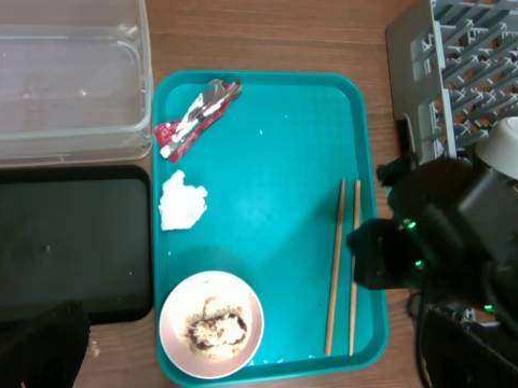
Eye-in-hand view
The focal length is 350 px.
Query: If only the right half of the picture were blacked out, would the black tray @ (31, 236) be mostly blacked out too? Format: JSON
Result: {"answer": "no"}
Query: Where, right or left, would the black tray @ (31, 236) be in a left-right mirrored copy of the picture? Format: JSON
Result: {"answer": "right"}
